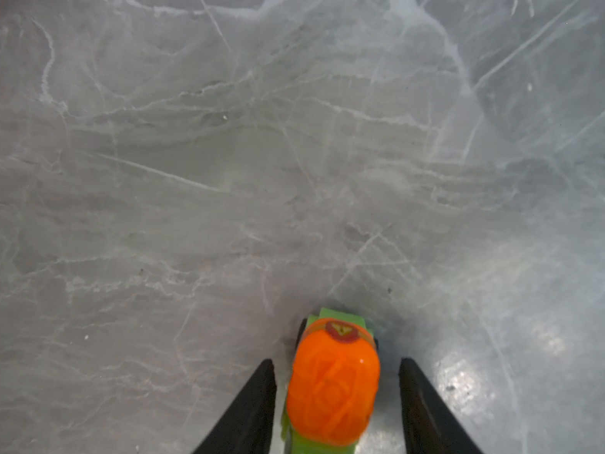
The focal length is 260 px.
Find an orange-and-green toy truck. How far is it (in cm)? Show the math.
Pixel: (332, 390)
Edge pixels: (290, 381), (374, 398)
Apparent size = √((374 - 290)² + (398 - 381)²) = 86 px
True size ≈ 2.5 cm
Distance from the camera = focal length · true size / apparent size = 260 · 2.5 / 86 = 7.6 cm
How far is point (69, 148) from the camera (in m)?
0.13
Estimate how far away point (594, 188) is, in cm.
9.9
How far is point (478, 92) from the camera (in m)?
0.11
